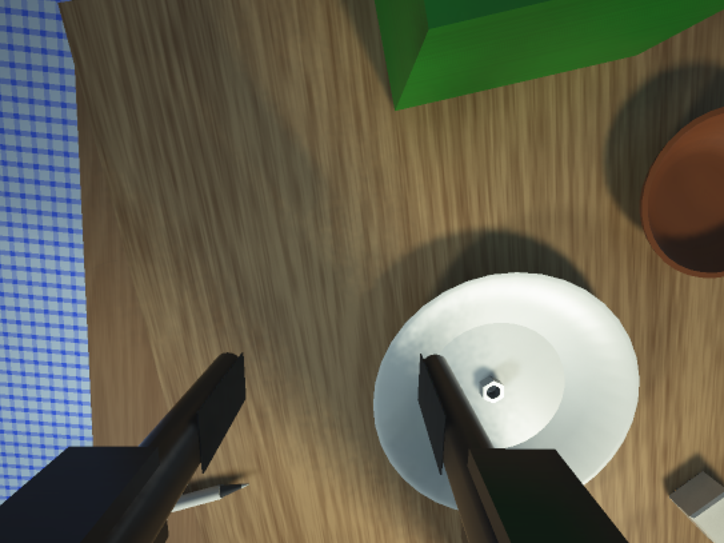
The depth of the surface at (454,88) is 0.161 m.
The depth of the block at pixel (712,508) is 0.213 m.
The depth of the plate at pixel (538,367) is 0.206 m.
